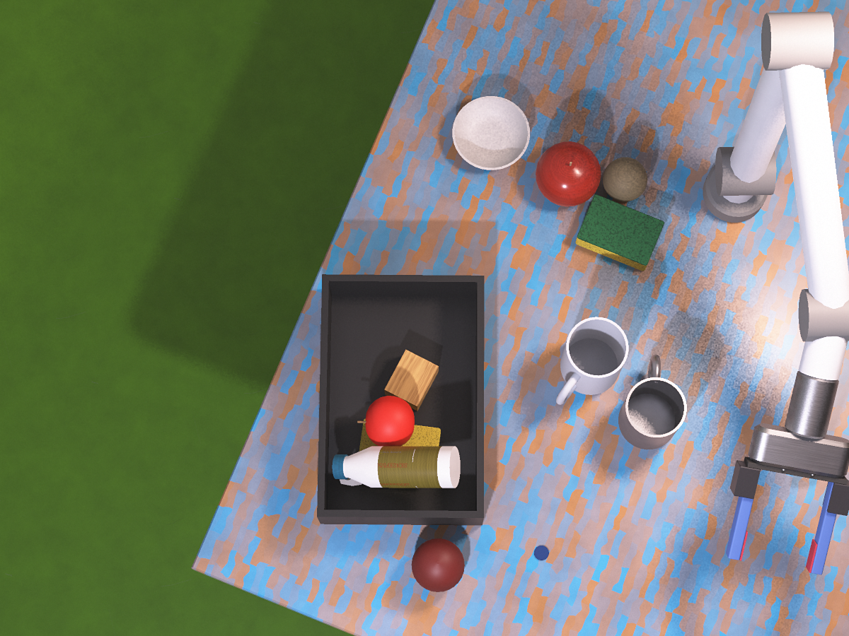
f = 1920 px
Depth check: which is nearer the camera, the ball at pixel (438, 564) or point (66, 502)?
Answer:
ball at pixel (438, 564)
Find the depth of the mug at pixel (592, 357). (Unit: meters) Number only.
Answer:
2.42
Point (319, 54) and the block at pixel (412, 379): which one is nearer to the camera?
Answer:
block at pixel (412, 379)
